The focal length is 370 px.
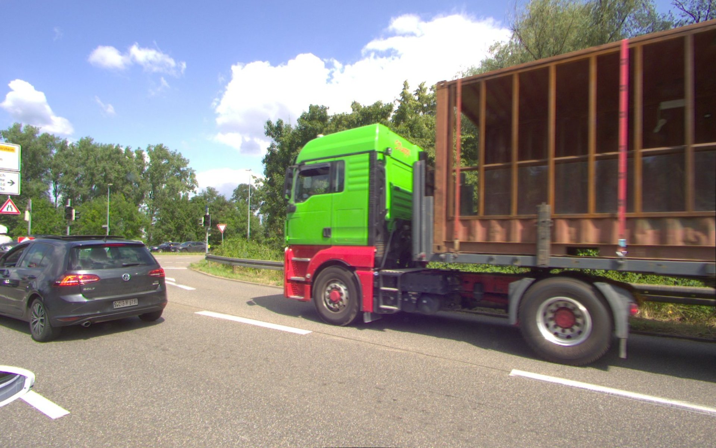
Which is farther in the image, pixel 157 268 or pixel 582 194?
pixel 582 194

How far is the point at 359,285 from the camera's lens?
6272mm

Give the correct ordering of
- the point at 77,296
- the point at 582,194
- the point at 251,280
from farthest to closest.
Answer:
the point at 251,280 → the point at 582,194 → the point at 77,296

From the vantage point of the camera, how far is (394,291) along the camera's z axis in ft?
19.4

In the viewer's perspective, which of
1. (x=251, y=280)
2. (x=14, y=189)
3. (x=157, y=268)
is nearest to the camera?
(x=157, y=268)

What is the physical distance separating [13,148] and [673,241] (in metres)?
25.9

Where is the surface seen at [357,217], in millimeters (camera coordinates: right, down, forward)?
(-15, -226, 6411)

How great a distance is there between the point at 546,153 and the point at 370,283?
13.7ft

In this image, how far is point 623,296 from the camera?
4.30 metres

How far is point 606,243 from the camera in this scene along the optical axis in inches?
175

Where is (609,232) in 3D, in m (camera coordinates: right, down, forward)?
(3.05, 0.01, 4.45)

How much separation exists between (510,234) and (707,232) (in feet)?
6.59

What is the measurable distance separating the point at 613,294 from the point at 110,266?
721 centimetres

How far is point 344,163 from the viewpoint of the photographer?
6.75 m

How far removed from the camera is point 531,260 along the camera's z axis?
4.83 meters

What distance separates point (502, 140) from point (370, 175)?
3097mm

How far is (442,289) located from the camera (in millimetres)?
5675

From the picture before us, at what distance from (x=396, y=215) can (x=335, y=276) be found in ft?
4.99

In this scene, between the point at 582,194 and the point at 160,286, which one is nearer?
the point at 160,286

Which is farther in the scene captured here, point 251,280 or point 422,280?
point 251,280

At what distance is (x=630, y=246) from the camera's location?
4.25 metres

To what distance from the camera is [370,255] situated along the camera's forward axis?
20.4 feet

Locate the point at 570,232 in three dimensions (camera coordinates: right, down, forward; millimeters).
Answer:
(2693, 12, 4654)
